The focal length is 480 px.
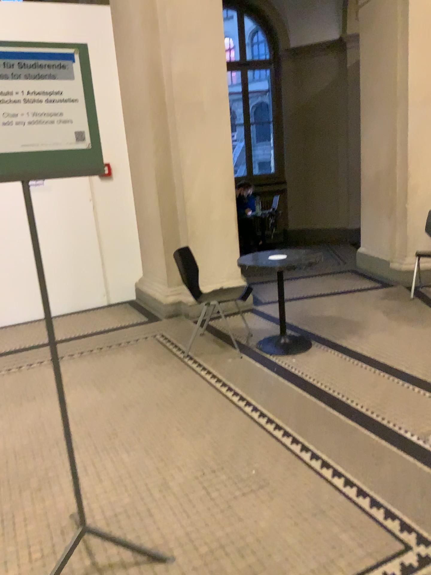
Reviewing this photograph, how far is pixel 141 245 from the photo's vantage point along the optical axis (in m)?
4.97

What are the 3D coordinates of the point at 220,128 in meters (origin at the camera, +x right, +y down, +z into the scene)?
(0.05, -1.45, 4.53)

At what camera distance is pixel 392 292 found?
480 centimetres

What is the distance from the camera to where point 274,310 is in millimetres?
4582

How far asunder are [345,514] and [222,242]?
316cm

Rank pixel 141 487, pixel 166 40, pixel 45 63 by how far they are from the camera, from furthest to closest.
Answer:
pixel 166 40 > pixel 141 487 > pixel 45 63

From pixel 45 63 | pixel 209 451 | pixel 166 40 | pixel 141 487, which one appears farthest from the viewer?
pixel 166 40

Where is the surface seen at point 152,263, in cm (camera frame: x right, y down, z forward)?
(-64, -19, 493)

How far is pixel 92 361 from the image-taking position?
3.70 metres

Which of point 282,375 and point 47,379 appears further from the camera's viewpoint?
point 47,379

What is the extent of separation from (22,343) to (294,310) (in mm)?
2546

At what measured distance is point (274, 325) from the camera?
4168 mm

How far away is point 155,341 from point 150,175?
5.37 ft

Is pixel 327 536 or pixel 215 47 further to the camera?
pixel 215 47

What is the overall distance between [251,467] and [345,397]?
2.79ft

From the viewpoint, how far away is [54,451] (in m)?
2.55

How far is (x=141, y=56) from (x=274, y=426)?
11.1 feet

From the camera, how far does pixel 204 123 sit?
4453 millimetres

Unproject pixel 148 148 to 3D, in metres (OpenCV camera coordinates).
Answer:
(-0.63, -1.26, 4.53)

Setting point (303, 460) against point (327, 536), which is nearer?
point (327, 536)

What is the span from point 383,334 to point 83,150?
9.69 ft

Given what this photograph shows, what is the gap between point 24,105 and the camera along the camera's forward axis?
1445 mm

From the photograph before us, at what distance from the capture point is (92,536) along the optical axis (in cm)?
190
